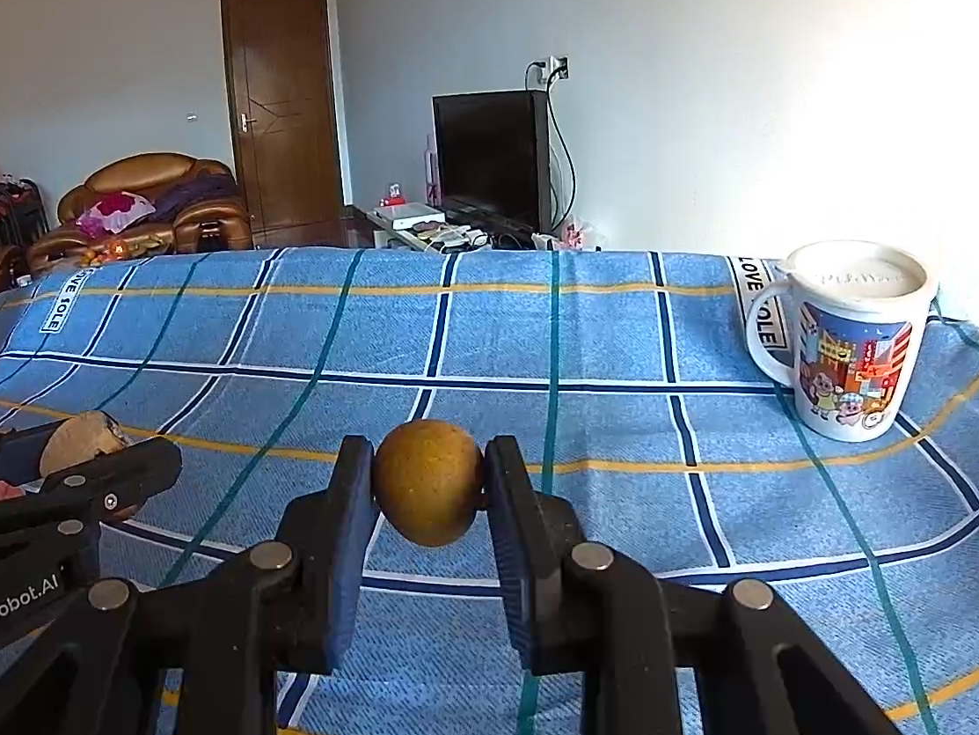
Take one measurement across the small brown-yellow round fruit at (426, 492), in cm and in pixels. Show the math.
True size ≈ 2.8 cm
Edge pixels: (426, 419), (426, 547)
Size in pixels = 547 - 419 = 128 px
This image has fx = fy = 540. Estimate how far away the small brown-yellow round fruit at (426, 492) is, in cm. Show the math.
Distance = focal length * true size / size in pixels = 540 * 2.8 / 128 = 11.8 cm
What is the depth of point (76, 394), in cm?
35.8
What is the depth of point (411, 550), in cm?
21.7
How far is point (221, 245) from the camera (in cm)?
315.2
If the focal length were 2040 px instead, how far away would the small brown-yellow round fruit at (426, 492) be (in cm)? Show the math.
Distance = focal length * true size / size in pixels = 2040 * 2.8 / 128 = 44.6 cm
